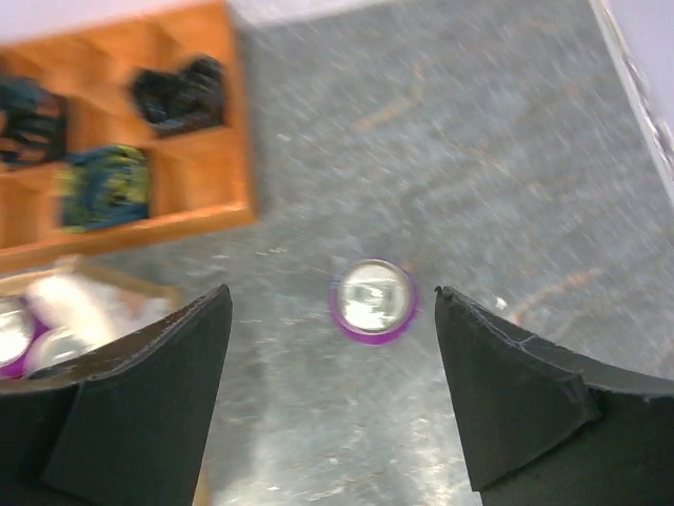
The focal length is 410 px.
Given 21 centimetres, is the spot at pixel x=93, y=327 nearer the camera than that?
no
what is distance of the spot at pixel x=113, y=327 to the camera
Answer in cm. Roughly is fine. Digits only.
29
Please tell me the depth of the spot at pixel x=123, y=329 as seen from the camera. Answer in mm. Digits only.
306
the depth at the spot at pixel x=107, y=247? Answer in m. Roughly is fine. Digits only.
0.43
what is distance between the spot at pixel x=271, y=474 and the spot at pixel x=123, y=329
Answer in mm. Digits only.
186
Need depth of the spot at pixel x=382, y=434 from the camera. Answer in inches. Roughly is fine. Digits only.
15
